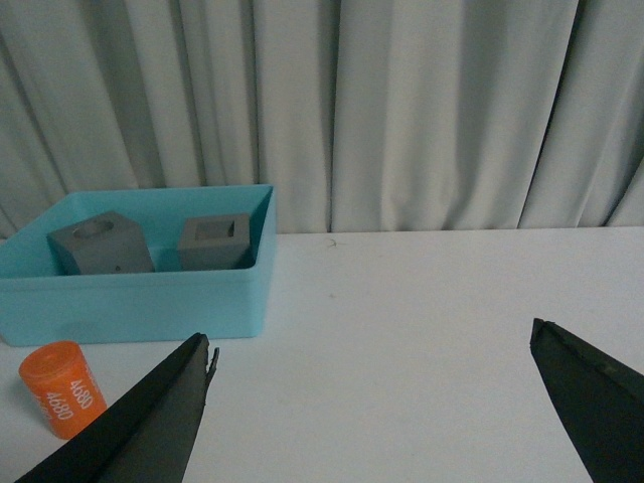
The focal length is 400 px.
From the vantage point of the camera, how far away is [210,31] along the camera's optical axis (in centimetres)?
50.8

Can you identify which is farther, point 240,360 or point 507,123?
point 507,123

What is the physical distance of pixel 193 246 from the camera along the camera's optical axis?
1.629ft

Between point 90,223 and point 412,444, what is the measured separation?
1.639ft

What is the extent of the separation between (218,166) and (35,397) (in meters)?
0.39

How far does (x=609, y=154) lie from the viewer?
613 mm

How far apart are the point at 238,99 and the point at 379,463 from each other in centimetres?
48.2

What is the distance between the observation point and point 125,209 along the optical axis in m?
0.63

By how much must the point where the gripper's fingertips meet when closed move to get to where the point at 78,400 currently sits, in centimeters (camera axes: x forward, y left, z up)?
(25.0, 22.3, -11.4)

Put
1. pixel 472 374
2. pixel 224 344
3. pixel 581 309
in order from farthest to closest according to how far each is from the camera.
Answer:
pixel 581 309 > pixel 224 344 > pixel 472 374

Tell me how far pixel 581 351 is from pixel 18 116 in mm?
737

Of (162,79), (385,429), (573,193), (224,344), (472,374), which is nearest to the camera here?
(385,429)

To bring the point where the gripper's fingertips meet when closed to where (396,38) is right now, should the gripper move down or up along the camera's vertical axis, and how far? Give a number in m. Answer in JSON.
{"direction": "up", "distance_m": 0.291}

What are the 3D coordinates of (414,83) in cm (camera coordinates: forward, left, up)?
(55.9, -12.8, 22.9)

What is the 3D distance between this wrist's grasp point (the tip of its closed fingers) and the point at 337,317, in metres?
0.41

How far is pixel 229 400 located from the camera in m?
0.40

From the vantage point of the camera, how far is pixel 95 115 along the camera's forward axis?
0.58 m

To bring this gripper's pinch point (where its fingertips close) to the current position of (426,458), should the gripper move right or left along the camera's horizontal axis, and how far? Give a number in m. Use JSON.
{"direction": "right", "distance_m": 0.081}

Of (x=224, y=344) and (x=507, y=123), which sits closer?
(x=224, y=344)

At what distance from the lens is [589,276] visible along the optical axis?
56.5 centimetres

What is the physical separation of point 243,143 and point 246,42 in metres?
0.14

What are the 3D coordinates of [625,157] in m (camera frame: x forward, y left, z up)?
(0.618, -0.471, 0.138)

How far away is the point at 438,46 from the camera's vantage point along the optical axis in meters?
0.54

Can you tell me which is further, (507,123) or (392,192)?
(392,192)

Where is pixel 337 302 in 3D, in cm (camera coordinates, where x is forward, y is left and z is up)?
(53.1, -2.0, -7.4)

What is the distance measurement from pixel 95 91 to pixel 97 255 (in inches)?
9.33

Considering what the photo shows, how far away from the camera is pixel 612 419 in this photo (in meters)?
0.08
